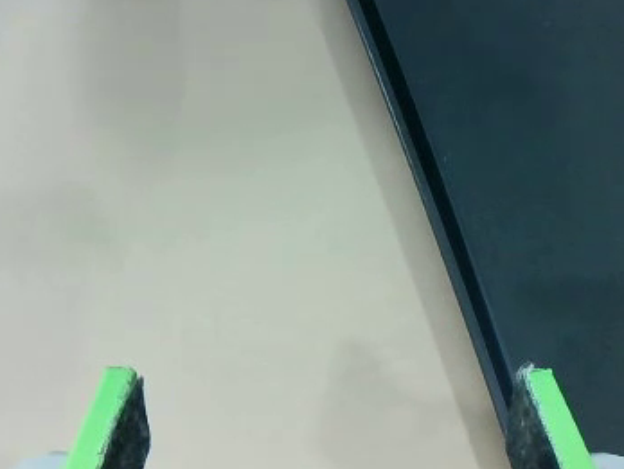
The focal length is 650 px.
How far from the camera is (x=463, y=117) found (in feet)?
0.920

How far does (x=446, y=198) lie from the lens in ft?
0.912

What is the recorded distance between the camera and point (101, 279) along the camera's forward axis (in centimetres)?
27.4

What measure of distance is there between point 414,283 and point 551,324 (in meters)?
0.066

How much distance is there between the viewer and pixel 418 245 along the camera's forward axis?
0.922ft

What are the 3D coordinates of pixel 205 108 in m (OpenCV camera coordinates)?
(-0.047, -0.055, 0.279)

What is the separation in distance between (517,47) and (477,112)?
1.52 inches

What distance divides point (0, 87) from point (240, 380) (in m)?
0.175

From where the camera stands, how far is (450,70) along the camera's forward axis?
28.1cm

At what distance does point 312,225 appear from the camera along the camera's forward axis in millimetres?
279

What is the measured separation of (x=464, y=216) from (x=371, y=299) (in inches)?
2.15

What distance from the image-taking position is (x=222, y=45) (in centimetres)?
28.1

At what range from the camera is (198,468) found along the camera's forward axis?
0.273m

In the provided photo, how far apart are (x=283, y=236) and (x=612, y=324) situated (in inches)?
6.23

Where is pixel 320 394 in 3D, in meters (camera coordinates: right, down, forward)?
(0.004, 0.070, 0.277)

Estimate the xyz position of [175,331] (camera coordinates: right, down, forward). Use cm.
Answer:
(-5.9, 4.2, 27.5)

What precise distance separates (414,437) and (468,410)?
2.7cm

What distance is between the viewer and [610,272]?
0.280 meters
